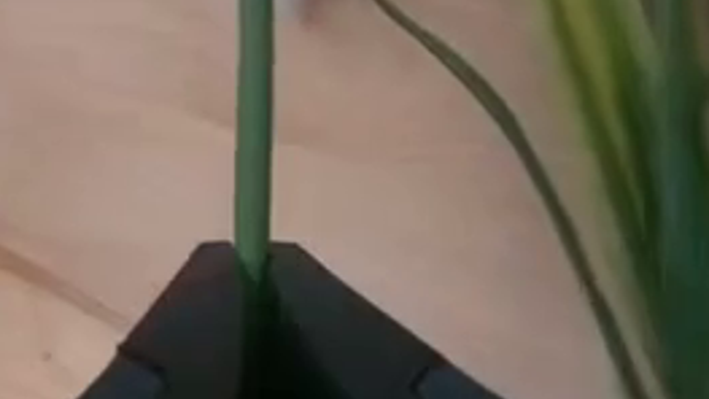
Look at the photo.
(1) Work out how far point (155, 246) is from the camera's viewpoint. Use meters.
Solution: Around 0.182m.
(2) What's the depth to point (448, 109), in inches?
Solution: Around 6.6in.
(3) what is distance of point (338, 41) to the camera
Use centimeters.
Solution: Around 18.6cm.
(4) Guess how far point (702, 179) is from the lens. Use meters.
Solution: Around 0.138m.
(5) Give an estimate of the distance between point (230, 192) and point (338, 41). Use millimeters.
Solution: Around 39mm.
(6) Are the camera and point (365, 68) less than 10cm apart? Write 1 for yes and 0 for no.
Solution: 0
